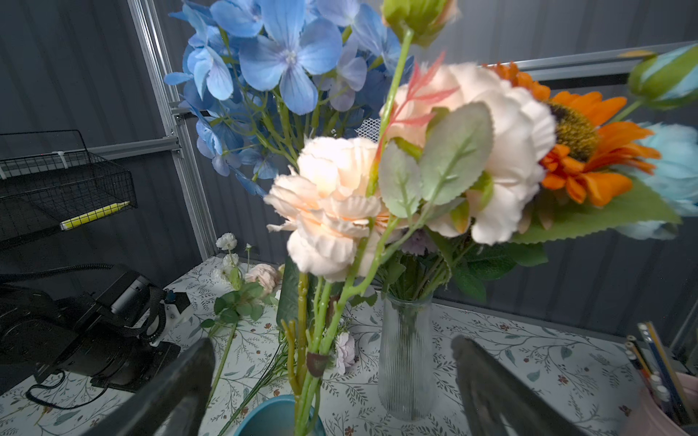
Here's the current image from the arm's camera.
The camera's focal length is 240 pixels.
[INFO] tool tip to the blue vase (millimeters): 151
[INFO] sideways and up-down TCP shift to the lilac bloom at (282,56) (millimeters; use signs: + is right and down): (-29, -99)
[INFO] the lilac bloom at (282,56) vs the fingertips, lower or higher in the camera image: higher
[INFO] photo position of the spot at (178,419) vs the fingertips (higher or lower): lower
